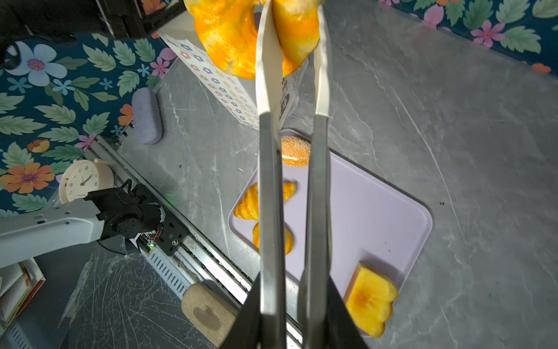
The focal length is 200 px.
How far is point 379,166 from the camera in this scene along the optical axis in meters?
0.439

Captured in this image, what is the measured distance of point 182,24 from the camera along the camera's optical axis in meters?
0.245

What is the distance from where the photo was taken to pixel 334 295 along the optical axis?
6.9cm

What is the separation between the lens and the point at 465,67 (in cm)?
44.9

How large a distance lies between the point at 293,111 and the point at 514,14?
482 mm

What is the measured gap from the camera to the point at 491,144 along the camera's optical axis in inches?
16.20

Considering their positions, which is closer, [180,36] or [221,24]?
[221,24]

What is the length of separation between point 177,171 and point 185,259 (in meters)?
0.210

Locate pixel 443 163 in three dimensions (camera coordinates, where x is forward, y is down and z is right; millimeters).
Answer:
(420, -10, 323)

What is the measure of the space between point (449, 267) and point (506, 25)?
49.0cm

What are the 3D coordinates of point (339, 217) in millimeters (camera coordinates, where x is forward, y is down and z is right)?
(431, 100, 105)

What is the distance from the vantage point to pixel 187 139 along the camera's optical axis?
53.2 centimetres

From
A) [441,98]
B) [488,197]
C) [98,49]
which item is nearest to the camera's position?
[488,197]

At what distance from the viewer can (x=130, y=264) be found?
486 mm

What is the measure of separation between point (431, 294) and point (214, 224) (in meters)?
0.480

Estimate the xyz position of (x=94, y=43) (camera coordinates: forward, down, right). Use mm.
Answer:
(481, -286, -487)

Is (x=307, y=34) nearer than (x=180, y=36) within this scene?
Yes

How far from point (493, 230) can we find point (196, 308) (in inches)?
24.08

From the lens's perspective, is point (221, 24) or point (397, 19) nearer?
point (221, 24)

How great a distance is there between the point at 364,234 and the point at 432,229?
0.132 meters

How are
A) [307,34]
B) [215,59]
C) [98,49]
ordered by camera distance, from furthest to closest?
[98,49], [215,59], [307,34]

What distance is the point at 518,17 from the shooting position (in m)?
0.391

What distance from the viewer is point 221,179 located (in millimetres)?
496
